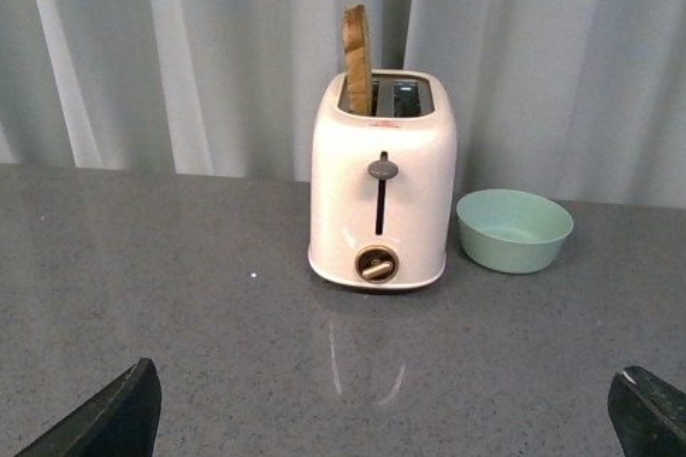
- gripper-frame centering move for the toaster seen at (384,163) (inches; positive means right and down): 1.4, 3.4
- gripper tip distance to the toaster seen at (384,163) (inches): 14.4
